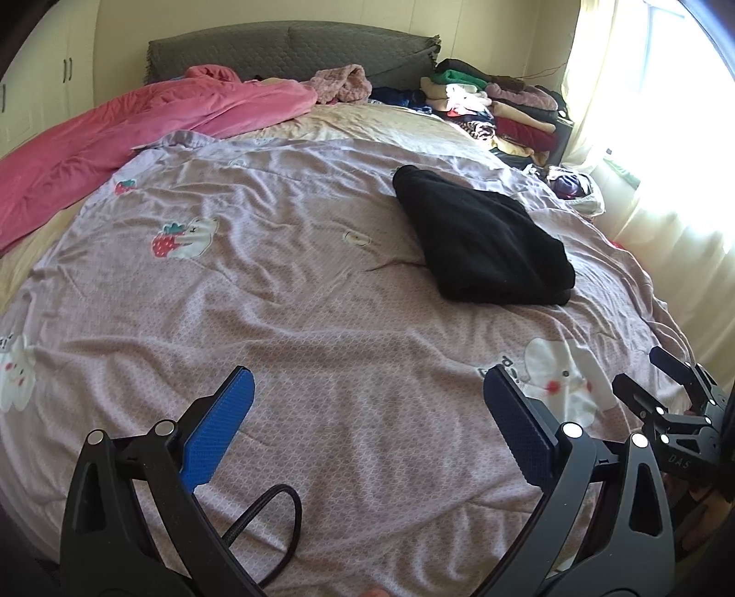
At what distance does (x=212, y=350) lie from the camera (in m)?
0.190

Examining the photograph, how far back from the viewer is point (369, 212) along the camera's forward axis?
382 millimetres

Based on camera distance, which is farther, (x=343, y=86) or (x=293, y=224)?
(x=343, y=86)

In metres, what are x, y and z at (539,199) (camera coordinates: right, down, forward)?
(0.409, -0.219, 0.556)

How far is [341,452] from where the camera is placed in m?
0.159

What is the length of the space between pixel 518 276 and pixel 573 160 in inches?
71.45

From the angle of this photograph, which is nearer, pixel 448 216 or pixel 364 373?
pixel 364 373

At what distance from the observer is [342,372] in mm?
199

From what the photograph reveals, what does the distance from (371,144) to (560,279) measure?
0.504 meters

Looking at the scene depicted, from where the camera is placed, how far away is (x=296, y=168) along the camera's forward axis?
44.1 centimetres

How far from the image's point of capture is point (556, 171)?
1.301 meters

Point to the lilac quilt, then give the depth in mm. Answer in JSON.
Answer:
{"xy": [275, 321], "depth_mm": 225}

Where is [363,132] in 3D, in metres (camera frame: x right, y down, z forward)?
(-0.011, -0.518, 0.811)

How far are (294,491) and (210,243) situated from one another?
0.878ft

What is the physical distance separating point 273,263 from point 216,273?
60 mm

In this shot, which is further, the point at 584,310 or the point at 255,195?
the point at 255,195

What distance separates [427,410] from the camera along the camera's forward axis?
7.33 inches

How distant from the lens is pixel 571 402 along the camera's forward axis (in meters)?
0.200
